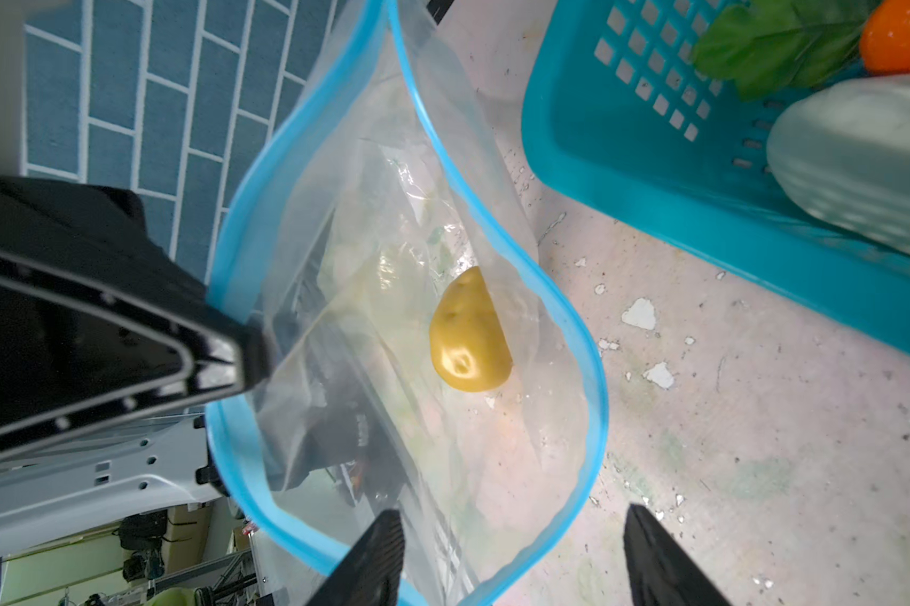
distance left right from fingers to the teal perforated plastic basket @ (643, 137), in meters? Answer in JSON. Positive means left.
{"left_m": -0.066}
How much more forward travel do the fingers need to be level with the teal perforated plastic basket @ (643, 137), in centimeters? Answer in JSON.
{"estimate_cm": 12.5}
